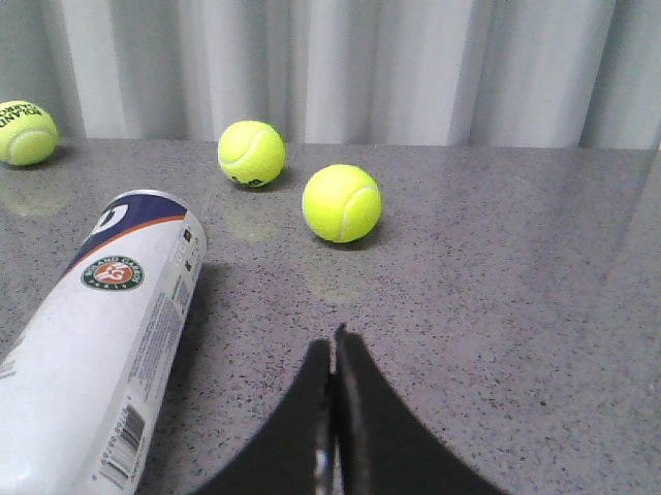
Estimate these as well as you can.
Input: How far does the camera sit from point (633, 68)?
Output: 24.8 in
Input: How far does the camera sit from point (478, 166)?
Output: 24.0 in
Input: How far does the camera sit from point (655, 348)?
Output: 13.6 in
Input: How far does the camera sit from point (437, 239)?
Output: 17.9 in
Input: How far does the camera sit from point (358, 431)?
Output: 3.0 in
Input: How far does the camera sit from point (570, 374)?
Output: 12.6 in
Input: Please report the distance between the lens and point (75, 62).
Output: 23.7 in
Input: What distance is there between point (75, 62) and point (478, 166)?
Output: 19.3 in
